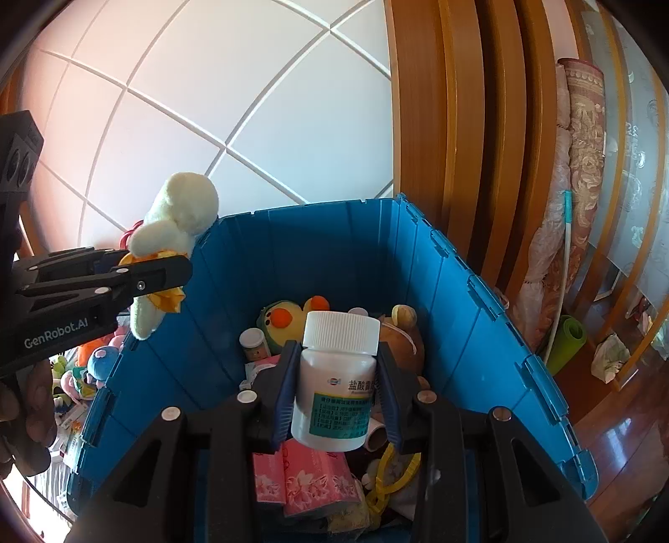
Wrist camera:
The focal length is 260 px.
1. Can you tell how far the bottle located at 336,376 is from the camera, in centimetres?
Approx. 9.6 cm
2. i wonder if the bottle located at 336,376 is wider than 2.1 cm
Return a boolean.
True
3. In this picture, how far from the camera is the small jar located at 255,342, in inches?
Approx. 18.8 in
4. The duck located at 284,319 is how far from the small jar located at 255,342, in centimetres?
Approx. 8.5 cm
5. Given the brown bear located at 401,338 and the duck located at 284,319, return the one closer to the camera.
The brown bear
